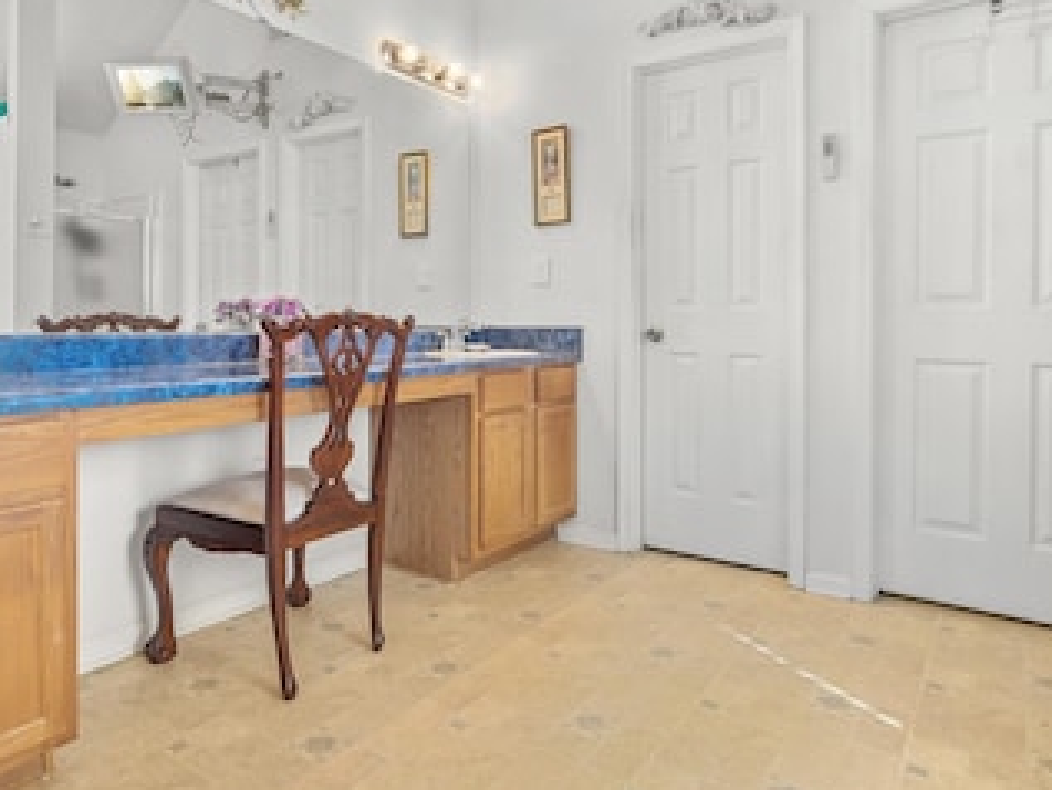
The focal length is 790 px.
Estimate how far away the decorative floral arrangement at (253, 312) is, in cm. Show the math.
Endpoints: (211, 316), (307, 310)
Actual span ≈ 32.3 cm
Span in pixels = √((307 − 211)² + (316 − 310)²) = 96 px
Depth = focal length × actual span ÷ span in pixels = 790 × 32.3 ÷ 96 = 265.8 cm
